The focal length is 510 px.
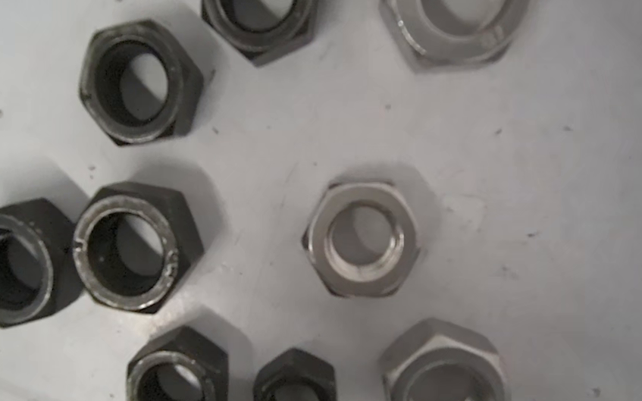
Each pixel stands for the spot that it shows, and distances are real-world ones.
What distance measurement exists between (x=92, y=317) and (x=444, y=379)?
80 millimetres

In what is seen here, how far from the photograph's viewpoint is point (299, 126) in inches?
4.21

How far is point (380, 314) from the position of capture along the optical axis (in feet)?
0.361

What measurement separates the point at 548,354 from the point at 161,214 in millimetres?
85

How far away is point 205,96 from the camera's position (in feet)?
0.350

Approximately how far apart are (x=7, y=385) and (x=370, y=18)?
4.49 inches

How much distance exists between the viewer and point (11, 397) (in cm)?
11.5

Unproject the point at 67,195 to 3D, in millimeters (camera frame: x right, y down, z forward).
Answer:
(-57, -1, 109)

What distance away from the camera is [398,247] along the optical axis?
3.98 inches

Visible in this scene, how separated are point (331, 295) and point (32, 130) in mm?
73

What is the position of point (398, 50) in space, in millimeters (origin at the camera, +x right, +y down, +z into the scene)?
(14, -26, 101)

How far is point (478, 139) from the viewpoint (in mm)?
106

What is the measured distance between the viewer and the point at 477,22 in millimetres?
103

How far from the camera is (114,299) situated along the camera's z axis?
0.098m

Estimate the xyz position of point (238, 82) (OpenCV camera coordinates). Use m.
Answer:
(-0.018, -0.022, 0.106)

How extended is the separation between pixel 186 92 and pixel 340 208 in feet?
0.117

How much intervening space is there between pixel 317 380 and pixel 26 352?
0.231ft

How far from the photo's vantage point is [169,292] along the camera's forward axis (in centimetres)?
9.9
